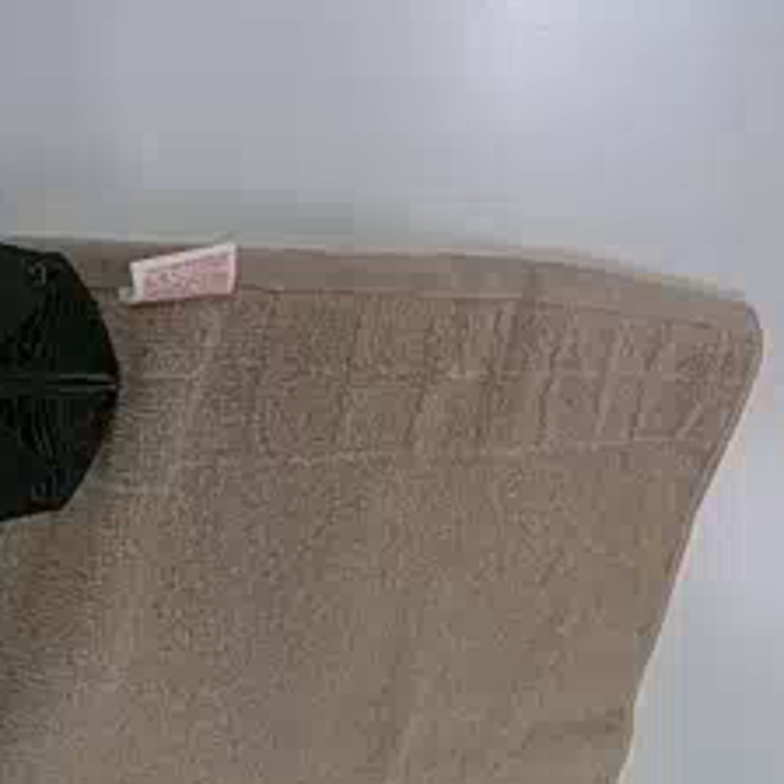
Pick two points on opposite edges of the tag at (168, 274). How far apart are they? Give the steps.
Real size ≈ 2.8 cm
Edge pixels: (129, 278), (237, 268)
Apparent size = √((237 − 129)² + (278 − 268)²) = 108 px
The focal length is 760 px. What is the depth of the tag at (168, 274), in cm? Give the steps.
Depth = focal length × real size / apparent size = 760 × 2.8 / 108 = 19.7 cm
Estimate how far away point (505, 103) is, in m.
0.237
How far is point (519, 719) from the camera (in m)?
0.344
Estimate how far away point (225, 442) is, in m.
0.222
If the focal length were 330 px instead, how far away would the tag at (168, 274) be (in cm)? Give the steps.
Depth = focal length × real size / apparent size = 330 × 2.8 / 108 = 8.6 cm
